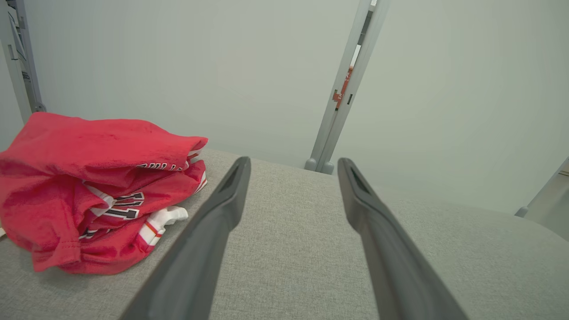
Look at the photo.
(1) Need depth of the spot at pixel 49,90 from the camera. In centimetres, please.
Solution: about 68.1cm
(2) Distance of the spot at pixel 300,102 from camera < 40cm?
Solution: no
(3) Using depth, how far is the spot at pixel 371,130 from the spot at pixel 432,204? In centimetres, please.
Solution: about 34.0cm
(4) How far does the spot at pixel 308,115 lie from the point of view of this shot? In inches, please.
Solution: about 28.5in
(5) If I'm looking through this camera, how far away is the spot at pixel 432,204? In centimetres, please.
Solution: about 46.3cm
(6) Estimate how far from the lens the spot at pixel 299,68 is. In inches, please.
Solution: about 25.9in
